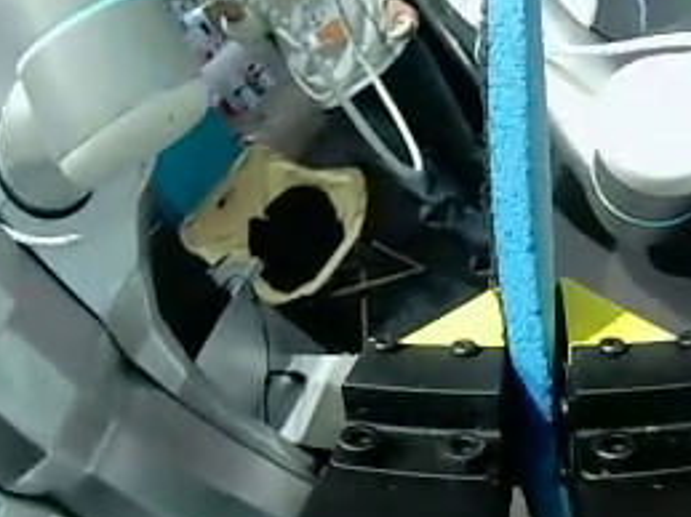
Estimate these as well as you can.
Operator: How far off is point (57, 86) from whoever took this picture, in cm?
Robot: Approximately 32.1 cm
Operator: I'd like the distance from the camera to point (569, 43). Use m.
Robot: Approximately 0.406 m
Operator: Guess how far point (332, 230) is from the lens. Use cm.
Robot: Approximately 212.6 cm
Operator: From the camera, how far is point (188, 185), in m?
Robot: Approximately 2.253 m
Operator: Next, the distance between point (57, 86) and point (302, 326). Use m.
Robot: Approximately 1.687 m
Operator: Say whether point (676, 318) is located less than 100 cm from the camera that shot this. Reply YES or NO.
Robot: YES
